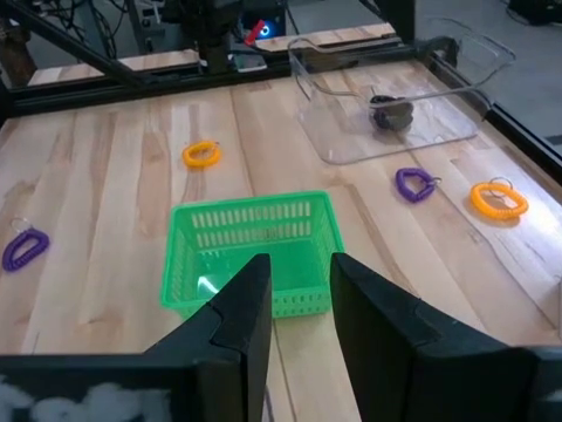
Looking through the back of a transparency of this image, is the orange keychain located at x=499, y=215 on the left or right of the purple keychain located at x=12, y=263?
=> left
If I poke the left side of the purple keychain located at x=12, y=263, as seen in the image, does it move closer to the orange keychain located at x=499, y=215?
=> yes
